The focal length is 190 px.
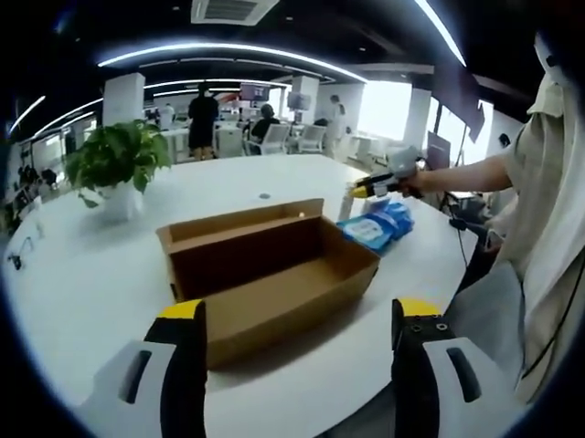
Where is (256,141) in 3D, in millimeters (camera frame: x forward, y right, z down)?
(2615, -629, -1102)

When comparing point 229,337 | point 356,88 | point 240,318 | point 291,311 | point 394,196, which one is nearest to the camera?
point 229,337

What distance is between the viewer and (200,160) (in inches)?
98.07

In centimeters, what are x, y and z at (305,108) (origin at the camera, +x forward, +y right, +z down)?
(360.4, 12.9, -230.3)

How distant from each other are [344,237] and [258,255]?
0.156 meters

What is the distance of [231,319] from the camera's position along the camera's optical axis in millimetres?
249

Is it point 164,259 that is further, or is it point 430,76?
point 430,76

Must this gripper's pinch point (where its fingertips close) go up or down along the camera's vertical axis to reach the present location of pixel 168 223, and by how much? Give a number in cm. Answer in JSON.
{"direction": "up", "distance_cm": 3.5}

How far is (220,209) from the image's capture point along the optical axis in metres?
0.533

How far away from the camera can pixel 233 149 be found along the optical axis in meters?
2.912

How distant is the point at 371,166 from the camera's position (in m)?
4.576

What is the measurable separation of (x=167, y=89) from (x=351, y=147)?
19.407ft

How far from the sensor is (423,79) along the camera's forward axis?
9.828 feet

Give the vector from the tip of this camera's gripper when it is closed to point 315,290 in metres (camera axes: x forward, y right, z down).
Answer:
(0.197, 0.031, 0.078)

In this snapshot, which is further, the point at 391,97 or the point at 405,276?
the point at 391,97

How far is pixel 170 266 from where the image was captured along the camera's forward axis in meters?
0.212

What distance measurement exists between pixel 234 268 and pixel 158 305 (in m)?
0.158

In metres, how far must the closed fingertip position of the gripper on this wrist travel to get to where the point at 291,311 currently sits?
0.082

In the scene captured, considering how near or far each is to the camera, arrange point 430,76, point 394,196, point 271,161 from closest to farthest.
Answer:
1. point 394,196
2. point 271,161
3. point 430,76

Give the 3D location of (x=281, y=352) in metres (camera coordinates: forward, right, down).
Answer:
(0.217, -0.025, 0.186)

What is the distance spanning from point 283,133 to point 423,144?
3.508 metres

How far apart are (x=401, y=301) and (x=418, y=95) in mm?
5527

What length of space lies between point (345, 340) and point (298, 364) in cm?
8.0

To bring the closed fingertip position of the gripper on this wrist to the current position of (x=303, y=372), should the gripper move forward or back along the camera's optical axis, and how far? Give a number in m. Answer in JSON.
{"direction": "forward", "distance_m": 0.068}

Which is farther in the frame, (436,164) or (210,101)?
(210,101)

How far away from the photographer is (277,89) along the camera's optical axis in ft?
18.075

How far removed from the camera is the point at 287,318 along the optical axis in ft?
0.635
